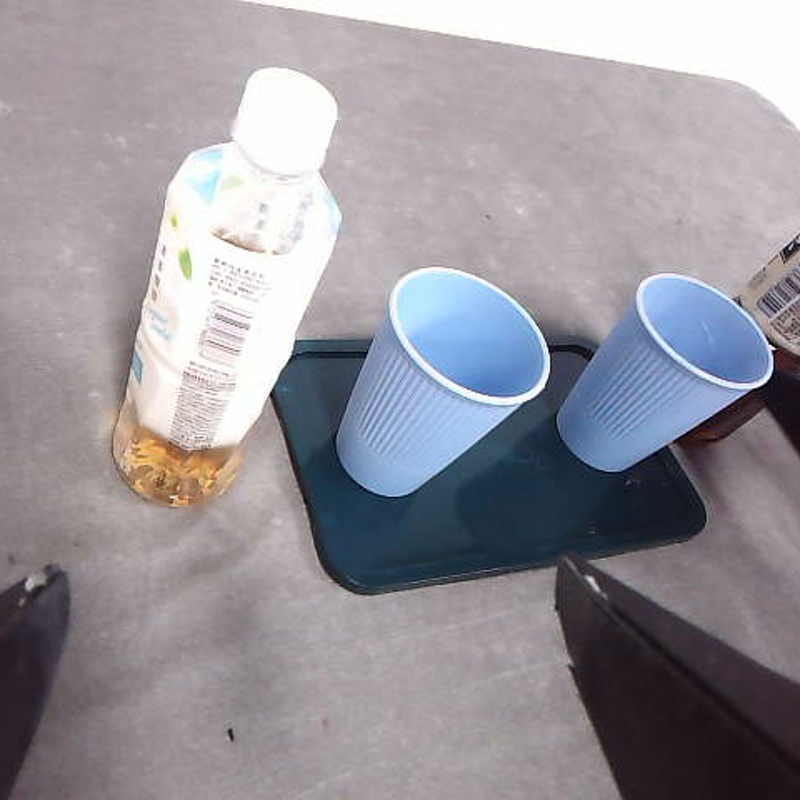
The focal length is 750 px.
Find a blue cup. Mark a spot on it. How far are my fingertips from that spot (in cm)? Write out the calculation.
Where the fingertips would meet: at (320, 583), depth: about 12.3 cm
Blue cup: at (455, 359), depth: about 40.7 cm
Forward = object depth - fingertip depth = 40.7 - 12.3 = 28.4 cm
Right of the fingertips: about 7.5 cm
Down from the fingertips: about -5.2 cm
Total distance = sqrt(forward^2 + right^2 + down^2) = sqrt(28.4^2 + 7.5^2 + (-5.2)^2) = 29.8 cm
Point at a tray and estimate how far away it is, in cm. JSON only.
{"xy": [519, 504], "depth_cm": 44.2}
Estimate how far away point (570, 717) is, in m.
0.38
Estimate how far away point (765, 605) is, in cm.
46.3
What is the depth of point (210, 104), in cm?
58.2
